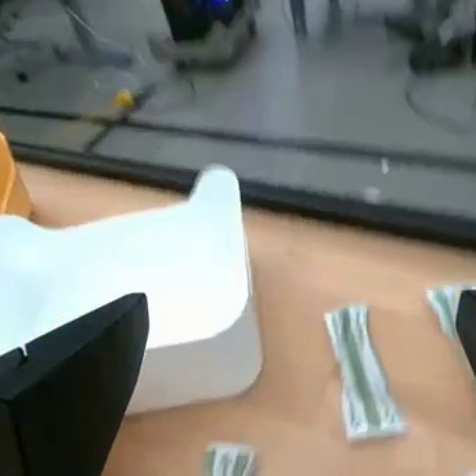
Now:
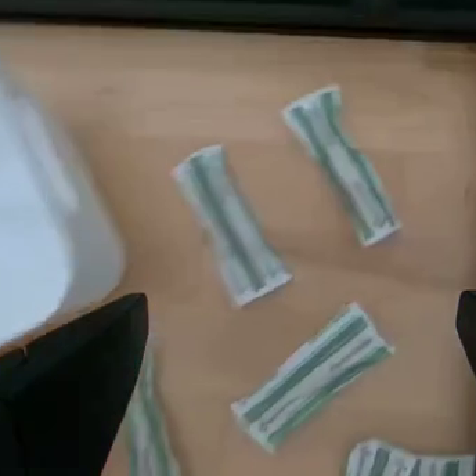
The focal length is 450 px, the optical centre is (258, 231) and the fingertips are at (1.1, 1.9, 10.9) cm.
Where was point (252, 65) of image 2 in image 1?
[406, 259]
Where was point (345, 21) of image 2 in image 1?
out of view
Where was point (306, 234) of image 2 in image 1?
[429, 396]
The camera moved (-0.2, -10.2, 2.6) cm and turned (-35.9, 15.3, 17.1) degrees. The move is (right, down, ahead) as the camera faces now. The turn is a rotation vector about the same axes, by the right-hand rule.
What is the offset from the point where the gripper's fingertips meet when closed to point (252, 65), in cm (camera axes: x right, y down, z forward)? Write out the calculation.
Match in image 1: (406, 259)
Lens distortion: small
Corrected for the turn = (406, 259) rotated by (35.9, -15.3, -17.1) degrees = (249, -80)
Parallax in y = -80 - 65 = -145 px
Pixels from centre = -80 - 231 = -311 px
Depth = (focal length * move down - pixels from centre * move ahead) / parallax = (450 * (-10.2) - (-311) * 2.6) / (-145) = (-4590 - (-808.6)) / (-145) = -3781.4 / (-145) = 26.1 cm
Right of the camera = (x - centre x) * depth / focal length = (252 - 258) * 26.1 / 450 = -0.3 cm
Down from the camera = (y - centre y) * depth / focal length = (65 - 231) * 26.1 / 450 = -9.6 cm
From the fingertips = (right, down, depth) - fingertips = (-0.3, -9.6, 26.1) - (1.1, 1.9, 10.9) = (-1.4, -11.5, 15.2) cm
Would the fingertips close on that exact spot? no
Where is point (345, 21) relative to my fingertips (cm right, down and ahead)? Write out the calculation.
Match in image 1: out of view, so can't triangulate
Estimated depth ≈ 24.6 cm
Right of the camera = (x - centre x) * depth / focal length = (345 - 258) * 24.6 / 450 = 4.8 cm
Down from the camera = (y - centre y) * depth / focal length = (21 - 231) * 24.6 / 450 = -11.5 cm
From the fingertips = (right, down, depth) - fingertips = (4.8, -11.5, 24.6) - (1.1, 1.9, 10.9) = (3.7, -13.4, 13.7) cm
Would the fingertips close on that exact spot? no
